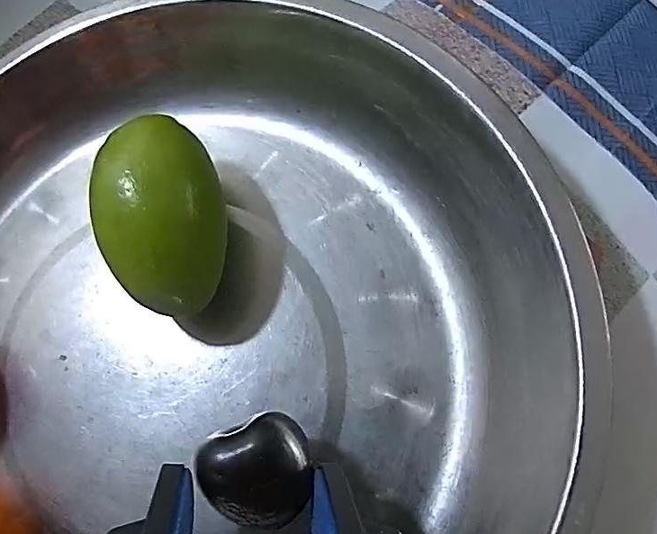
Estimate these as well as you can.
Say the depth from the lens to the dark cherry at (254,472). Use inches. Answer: 4.2 in
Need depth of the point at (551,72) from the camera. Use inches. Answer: 6.5 in
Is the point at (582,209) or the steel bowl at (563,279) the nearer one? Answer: The steel bowl at (563,279)
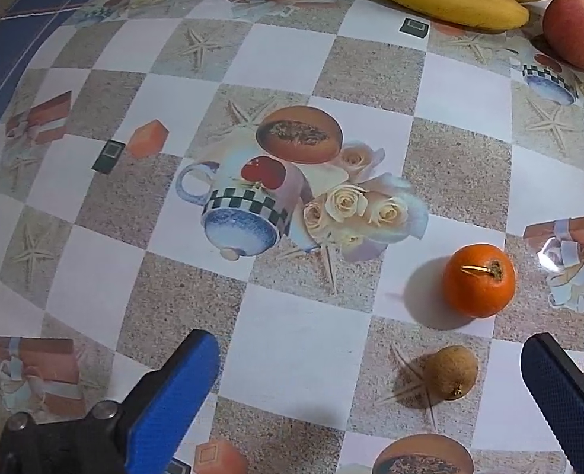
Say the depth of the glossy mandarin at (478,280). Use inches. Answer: 5.7 in
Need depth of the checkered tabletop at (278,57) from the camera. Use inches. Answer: 9.1 in
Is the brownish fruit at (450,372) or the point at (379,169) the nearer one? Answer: The brownish fruit at (450,372)
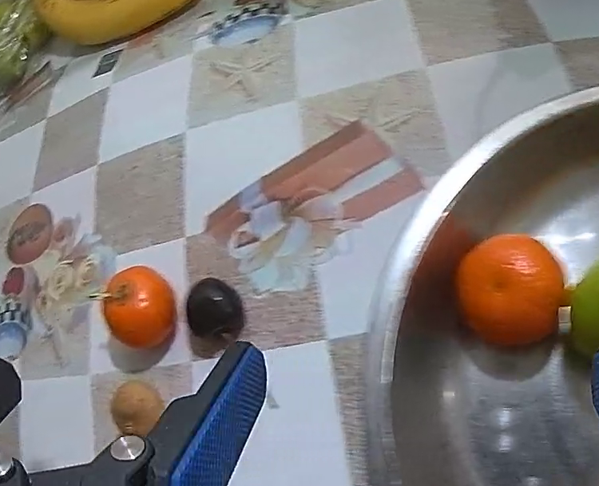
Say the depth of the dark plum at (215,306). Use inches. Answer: 7.8 in
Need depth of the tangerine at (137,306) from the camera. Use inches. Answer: 7.9 in
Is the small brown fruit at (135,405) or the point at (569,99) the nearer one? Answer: The point at (569,99)
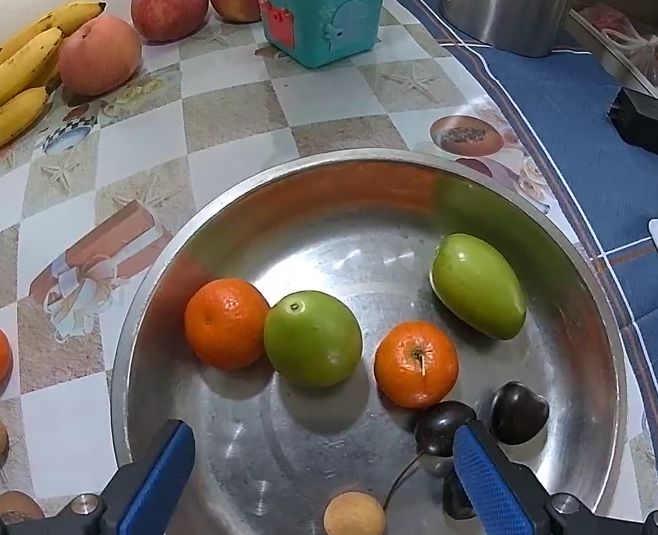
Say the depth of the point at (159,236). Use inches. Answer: 8.0 in
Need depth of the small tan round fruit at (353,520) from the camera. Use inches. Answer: 5.0 in
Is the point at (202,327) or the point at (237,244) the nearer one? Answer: The point at (202,327)
